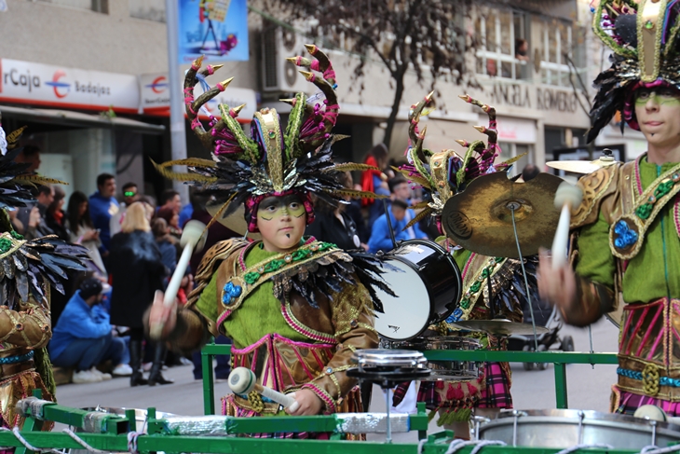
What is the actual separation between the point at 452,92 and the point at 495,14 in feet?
6.85

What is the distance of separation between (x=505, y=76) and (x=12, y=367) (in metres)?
39.3

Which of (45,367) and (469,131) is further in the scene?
(469,131)

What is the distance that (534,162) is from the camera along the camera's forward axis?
47356 mm

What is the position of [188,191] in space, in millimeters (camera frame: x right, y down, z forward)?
(-2050, -479, 24668)

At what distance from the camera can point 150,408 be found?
570cm

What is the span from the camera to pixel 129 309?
17.8 meters

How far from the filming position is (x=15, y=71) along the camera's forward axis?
75.4 feet

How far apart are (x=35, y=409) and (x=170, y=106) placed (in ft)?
59.2

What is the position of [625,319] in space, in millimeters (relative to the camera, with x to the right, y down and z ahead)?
(963, 311, 6147)

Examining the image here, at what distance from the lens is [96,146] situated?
25.8 meters

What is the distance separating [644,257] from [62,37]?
66.7ft

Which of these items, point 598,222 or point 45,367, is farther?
point 45,367

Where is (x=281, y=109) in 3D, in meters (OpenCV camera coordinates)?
(-1.01, -2.04, 31.68)

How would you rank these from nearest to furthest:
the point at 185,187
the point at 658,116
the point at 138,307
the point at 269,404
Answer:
the point at 658,116
the point at 269,404
the point at 138,307
the point at 185,187

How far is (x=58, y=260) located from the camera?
8.43 metres

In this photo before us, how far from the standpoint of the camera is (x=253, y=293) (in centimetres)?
716

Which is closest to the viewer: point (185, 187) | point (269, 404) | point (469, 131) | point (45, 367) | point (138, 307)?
point (269, 404)

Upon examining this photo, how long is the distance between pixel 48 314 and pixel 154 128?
1627cm

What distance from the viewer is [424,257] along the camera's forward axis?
954cm

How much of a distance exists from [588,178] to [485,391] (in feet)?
13.8

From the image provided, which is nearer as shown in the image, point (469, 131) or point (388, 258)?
point (388, 258)

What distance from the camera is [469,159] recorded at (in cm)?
1069
